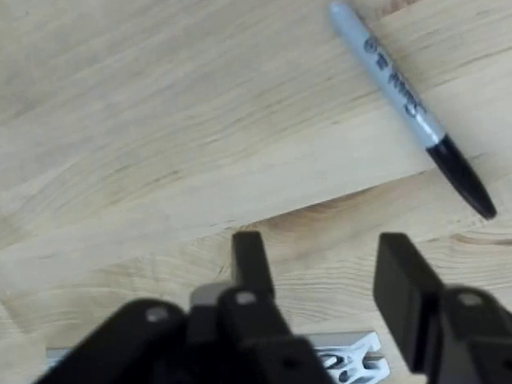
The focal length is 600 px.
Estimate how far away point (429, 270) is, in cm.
14.3
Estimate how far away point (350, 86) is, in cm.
31.9
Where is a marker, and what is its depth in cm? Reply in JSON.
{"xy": [360, 42], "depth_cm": 29.8}
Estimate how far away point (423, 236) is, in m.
0.349
